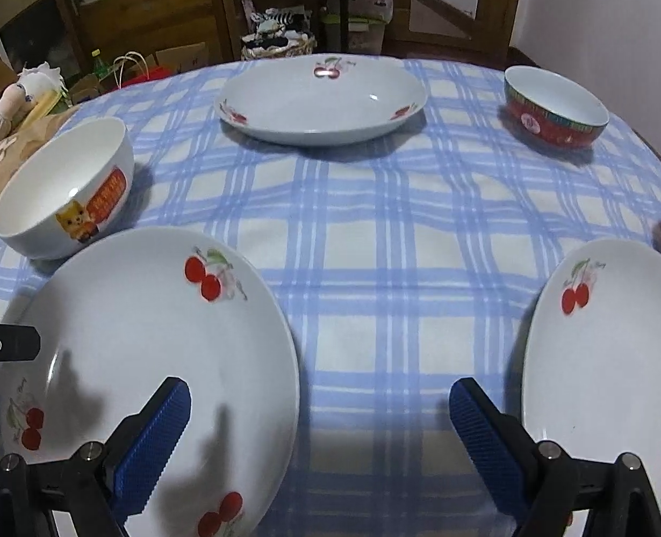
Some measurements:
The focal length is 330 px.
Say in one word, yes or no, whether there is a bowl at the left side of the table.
Yes
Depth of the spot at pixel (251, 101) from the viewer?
Looking through the camera, the spot at pixel (251, 101) is about 29.0 centimetres away.
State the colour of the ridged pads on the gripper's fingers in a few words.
Dark blue
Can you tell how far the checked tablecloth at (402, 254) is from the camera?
The distance between the lens and the checked tablecloth at (402, 254) is 17.7 centimetres.
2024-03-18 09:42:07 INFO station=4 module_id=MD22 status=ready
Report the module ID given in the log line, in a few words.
MD22
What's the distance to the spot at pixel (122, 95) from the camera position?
From the viewpoint of this photo, the spot at pixel (122, 95) is 35.0 centimetres away.
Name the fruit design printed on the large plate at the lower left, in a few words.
Red cherries
